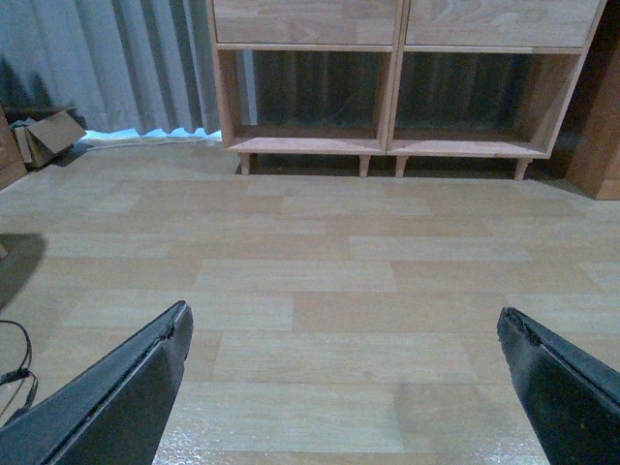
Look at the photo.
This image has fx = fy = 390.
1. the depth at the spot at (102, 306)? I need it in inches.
33.7 in.
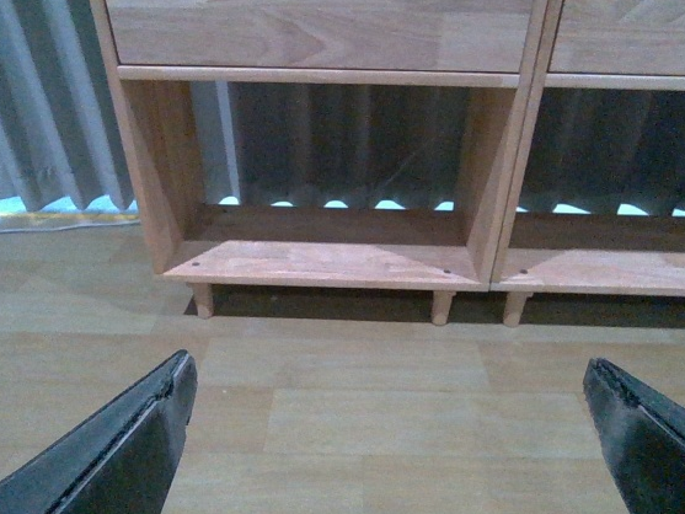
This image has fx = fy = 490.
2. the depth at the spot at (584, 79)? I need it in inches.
26.4 in.
